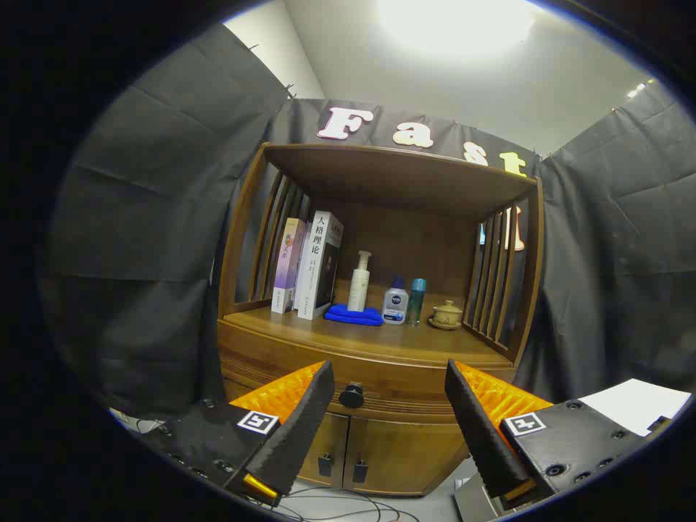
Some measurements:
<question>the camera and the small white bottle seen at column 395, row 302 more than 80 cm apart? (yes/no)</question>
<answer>no</answer>
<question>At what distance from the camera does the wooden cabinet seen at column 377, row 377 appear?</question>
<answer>31.8 cm</answer>
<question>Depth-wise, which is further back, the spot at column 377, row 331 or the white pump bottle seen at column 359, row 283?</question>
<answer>the white pump bottle seen at column 359, row 283</answer>
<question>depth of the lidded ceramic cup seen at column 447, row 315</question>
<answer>55.8 cm</answer>
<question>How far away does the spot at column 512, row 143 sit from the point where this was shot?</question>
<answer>121.8 cm</answer>
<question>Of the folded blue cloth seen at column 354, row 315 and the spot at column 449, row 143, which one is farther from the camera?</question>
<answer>the spot at column 449, row 143</answer>
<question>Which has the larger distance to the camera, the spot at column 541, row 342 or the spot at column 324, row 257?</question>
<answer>the spot at column 541, row 342</answer>
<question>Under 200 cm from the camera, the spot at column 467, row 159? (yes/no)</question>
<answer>yes</answer>
